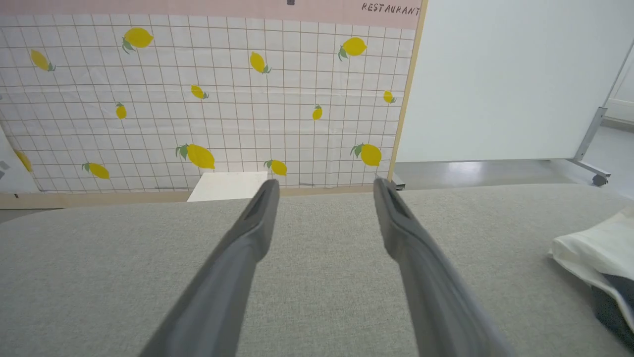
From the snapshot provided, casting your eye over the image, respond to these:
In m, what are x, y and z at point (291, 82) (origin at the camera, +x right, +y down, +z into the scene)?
(-0.068, -0.270, 0.753)

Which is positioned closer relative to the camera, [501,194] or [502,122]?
[501,194]

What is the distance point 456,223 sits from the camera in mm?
326

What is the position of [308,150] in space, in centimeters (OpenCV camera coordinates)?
(-1.9, -6.6, 87.1)

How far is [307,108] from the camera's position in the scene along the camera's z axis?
31.44 inches

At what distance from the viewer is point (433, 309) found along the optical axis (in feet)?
0.227

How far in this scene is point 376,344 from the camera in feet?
0.606

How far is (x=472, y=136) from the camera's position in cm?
112.9

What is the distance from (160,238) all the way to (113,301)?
3.31 inches

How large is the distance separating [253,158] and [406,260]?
0.814 meters

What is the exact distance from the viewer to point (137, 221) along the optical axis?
1.035 ft

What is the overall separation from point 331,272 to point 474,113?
1144 mm

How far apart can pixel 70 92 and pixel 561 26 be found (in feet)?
5.871

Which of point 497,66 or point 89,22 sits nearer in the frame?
point 89,22

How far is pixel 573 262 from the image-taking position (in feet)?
0.815

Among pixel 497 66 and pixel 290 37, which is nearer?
pixel 290 37

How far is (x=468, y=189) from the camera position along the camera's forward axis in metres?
0.426

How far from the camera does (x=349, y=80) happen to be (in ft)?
2.535

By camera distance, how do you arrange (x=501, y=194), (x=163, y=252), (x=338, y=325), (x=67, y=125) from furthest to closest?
1. (x=67, y=125)
2. (x=501, y=194)
3. (x=163, y=252)
4. (x=338, y=325)

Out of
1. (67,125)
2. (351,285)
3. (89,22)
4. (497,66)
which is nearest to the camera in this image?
(351,285)

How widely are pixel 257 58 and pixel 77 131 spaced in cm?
61.6

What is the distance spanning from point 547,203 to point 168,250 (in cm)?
56.1

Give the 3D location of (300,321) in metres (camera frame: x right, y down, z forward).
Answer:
(-0.011, 0.126, 0.200)
